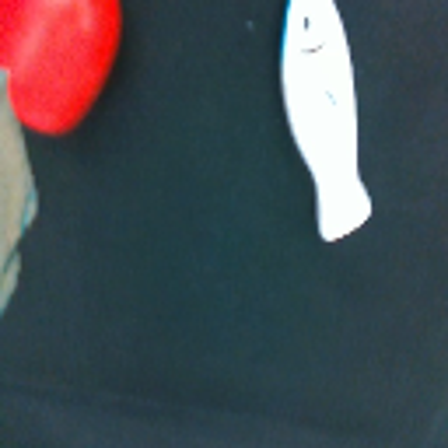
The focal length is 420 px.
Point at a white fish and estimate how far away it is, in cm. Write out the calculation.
Location: (316, 89)
Endpoints: (293, 123), (356, 114)
Size in the image = √((356 − 293)² + (123 − 114)²) = 64 px
Actual size ≈ 3.1 cm
Depth = focal length × actual size ÷ size in the image = 420 × 3.1 ÷ 64 = 20.3 cm
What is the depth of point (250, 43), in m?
0.208
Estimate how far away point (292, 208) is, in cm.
23.5
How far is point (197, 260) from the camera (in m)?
0.245
